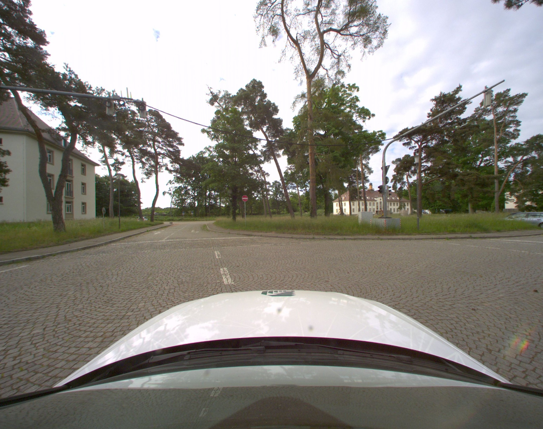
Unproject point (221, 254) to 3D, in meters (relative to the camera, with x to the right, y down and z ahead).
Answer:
(-2.12, 1.59, 7.98)

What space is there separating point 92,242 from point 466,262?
17769 mm

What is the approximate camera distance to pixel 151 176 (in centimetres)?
4139

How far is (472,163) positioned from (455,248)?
223 feet

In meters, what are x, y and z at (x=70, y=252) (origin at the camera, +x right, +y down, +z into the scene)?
(-9.66, 1.83, 9.58)

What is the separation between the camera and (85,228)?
15.2 metres

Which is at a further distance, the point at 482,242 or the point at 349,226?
the point at 349,226

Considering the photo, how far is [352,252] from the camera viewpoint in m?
7.87

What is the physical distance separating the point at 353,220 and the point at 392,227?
2592mm

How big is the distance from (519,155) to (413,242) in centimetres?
6589

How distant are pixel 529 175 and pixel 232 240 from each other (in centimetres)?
7509

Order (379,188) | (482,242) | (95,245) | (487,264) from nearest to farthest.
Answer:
(487,264), (482,242), (95,245), (379,188)

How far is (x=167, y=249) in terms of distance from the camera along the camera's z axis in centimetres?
915

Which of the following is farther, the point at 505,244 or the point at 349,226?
the point at 349,226

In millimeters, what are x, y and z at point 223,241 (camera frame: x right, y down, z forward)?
(-3042, 1649, 11878)

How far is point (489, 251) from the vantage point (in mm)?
7460

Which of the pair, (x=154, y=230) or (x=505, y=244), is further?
(x=154, y=230)

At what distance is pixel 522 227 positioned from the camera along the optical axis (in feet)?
51.2

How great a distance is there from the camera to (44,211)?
2794 cm

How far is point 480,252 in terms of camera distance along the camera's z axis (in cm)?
728

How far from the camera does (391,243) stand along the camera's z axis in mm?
10277

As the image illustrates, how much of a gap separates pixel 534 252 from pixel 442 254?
132 inches

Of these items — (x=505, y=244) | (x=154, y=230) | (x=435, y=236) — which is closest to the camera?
(x=505, y=244)
